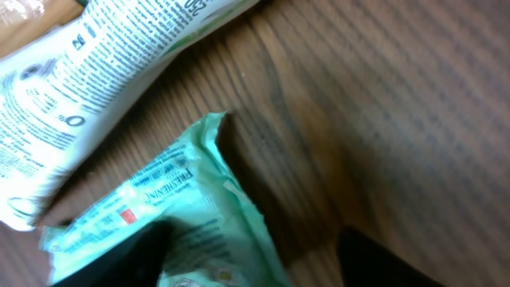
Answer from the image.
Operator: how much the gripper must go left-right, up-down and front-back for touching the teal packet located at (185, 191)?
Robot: Estimate: 0.9 inches left, 0.8 inches up and 0.0 inches back.
